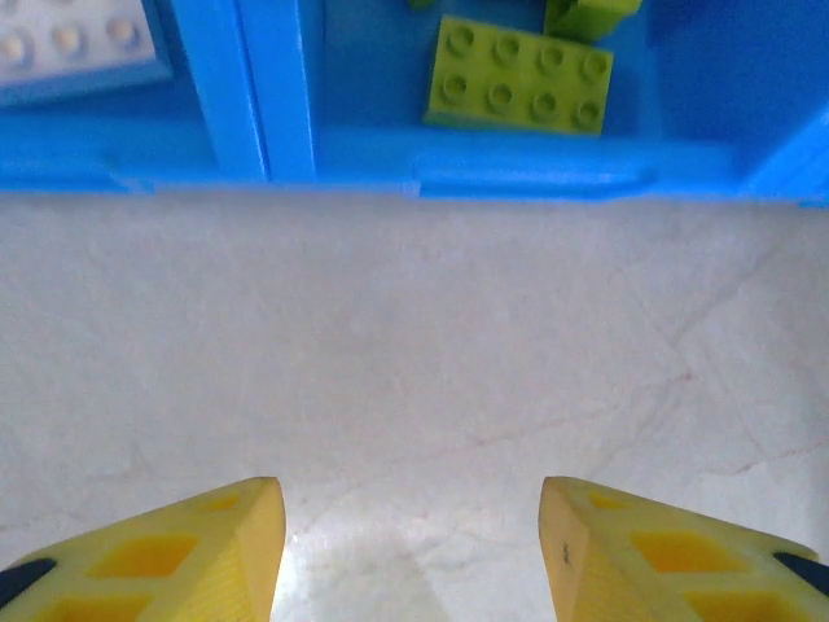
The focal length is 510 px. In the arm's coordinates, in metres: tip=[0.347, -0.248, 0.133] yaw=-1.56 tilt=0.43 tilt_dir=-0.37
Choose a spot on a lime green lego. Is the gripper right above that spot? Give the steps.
Lime green lego: at (496, 77)
Where the gripper would land: (361, 384)
Offset right in the picture ≈ 0.045 m
Offset up in the picture ≈ 0.112 m
Picture right, in the arm's axes = (cos(yaw), sin(yaw)) = (cos(-1.56), sin(-1.56)) = (0.011, -1.000)
Picture up, in the arm's axes = (-sin(yaw), cos(yaw)) = (1.000, 0.011)
Move = offset right * picture right + offset up * picture up = 0.045 * (0.011, -1.000) + 0.112 * (1.000, 0.011) = (0.112, -0.044) m
Goal = tip + move = (0.347, -0.248) + (0.112, -0.044) = (0.459, -0.292) m
Length of the move = sqrt(0.112^2 + (-0.044)^2) = 0.120 m
Lined up (within 0.02 m)? 0.120 >= 0.02, so no
